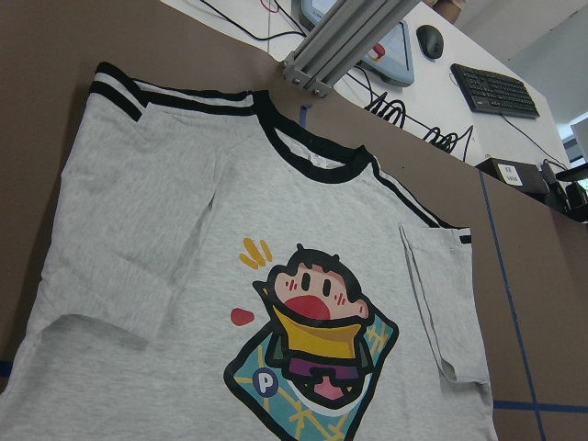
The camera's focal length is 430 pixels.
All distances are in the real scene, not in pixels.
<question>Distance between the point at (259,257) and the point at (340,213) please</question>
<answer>5.5 in</answer>
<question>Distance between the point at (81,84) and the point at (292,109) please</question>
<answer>9.7 in</answer>
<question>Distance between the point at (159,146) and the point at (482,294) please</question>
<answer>19.5 in</answer>
